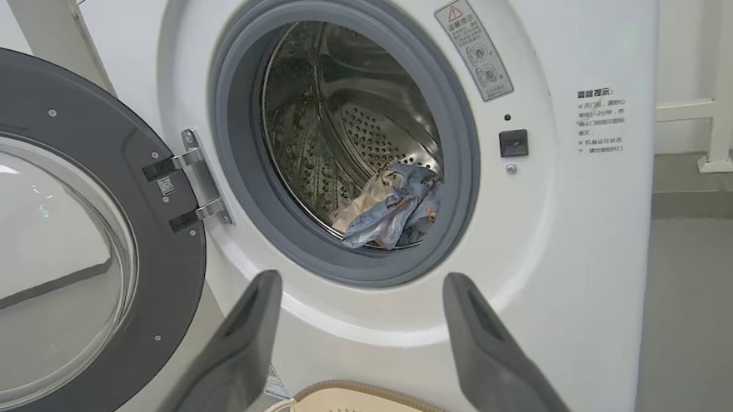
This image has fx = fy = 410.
**How far apart are point (720, 88) and point (418, 365) in real space, point to point?
[a] 452 mm
[b] 876 mm**
b

**How far apart are point (675, 310) and point (62, 369) in real space, point to point?
[a] 451 mm
[b] 896 mm**
b

**How far apart are point (392, 92) and point (559, 113) in real space, point to point?
[a] 658 mm
[b] 429 mm**
b

**Estimate how far from the lens point (418, 365) is.
[a] 471 mm
[b] 230 mm**
a

**Determine whether point (675, 310) is positioned farther from the camera than point (486, 63).
[a] No
[b] Yes**
b

**Checking: how far is point (62, 369) from my camera right now?
[a] 809 mm
[b] 431 mm
[c] 229 mm
[d] 1520 mm**
b

**Would you say point (720, 88) lies more than 500 mm from where the camera is?
[a] No
[b] Yes**
b

**What's the distance from my viewpoint to point (559, 113)?
[a] 291 mm
[b] 1070 mm
[c] 449 mm
[d] 693 mm**
a

